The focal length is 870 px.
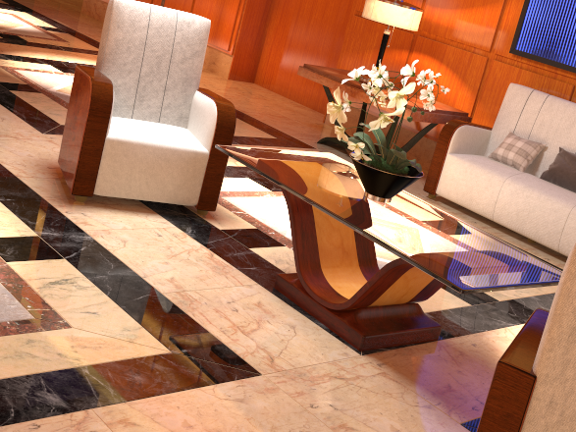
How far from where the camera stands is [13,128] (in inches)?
209

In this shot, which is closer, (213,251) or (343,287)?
(343,287)

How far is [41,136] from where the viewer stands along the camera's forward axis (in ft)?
17.3

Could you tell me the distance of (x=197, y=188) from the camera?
4.49 metres

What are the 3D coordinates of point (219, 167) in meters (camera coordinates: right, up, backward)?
(-0.35, 0.25, -4.49)

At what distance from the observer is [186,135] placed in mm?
4553

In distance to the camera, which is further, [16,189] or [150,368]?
[16,189]

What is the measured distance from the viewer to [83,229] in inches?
158

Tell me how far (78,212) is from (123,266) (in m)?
0.62

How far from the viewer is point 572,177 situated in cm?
562

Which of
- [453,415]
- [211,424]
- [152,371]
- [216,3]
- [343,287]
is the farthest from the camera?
[216,3]

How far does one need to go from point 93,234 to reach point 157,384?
128 cm

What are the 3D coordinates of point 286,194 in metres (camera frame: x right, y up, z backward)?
(-0.01, 0.09, -3.82)

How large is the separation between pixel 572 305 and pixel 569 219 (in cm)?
344

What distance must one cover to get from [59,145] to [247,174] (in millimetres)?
1167

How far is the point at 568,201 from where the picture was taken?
540 centimetres

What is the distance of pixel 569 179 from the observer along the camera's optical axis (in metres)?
5.64

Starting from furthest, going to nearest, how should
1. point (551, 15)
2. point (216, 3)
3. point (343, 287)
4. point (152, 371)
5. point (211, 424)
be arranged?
point (216, 3) → point (551, 15) → point (343, 287) → point (152, 371) → point (211, 424)

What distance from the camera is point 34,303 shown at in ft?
10.5

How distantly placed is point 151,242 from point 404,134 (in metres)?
3.74

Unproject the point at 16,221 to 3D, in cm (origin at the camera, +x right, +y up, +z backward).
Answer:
(-117, -2, -390)

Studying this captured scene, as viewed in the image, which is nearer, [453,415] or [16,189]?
[453,415]

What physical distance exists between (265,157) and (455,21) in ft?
11.3
